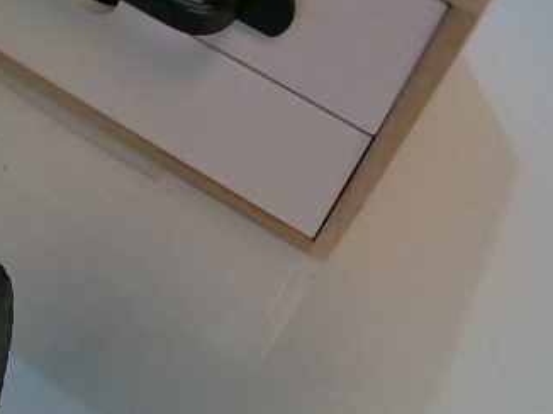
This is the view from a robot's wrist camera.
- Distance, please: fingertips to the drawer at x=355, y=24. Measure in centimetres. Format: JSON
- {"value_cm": 18.5}
